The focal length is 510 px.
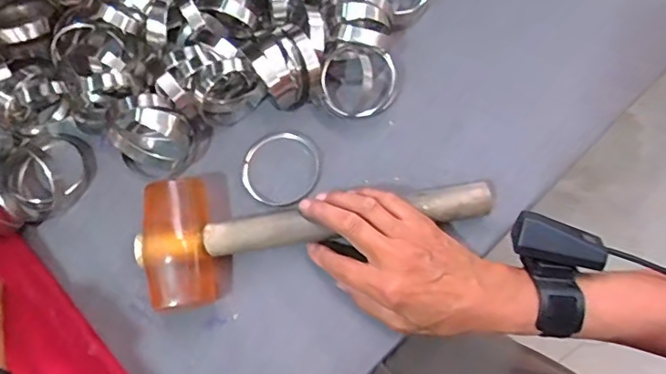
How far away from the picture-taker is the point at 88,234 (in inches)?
19.29

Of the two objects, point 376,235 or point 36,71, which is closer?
point 376,235

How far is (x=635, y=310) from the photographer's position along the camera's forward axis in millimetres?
403

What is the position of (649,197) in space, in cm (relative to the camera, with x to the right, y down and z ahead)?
(73.2, 2.4, 119.2)

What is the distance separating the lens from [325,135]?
49.0cm

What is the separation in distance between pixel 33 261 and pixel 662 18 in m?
0.859

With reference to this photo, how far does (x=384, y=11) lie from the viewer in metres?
0.460

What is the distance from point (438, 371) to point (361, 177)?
0.244 m

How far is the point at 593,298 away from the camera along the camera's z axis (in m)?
0.408

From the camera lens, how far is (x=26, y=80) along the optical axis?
48.3 cm

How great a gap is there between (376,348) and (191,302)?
0.521 feet

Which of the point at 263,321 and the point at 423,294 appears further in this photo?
the point at 263,321

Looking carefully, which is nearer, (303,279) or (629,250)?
(303,279)

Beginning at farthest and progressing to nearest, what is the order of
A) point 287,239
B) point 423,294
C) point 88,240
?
point 88,240 > point 287,239 > point 423,294

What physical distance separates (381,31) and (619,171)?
932 mm

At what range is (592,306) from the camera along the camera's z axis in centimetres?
40.8

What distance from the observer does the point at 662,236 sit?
3.905 ft

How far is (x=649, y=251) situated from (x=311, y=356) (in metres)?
1.074

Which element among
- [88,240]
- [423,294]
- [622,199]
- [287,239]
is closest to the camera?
[423,294]

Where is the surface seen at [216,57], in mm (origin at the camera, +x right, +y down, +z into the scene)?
(-103, -115, 454)

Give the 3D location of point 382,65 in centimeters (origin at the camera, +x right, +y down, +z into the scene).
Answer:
(4.9, -11.9, 50.3)

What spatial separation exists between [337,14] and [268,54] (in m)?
0.072

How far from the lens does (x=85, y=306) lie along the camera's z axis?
1.548 feet
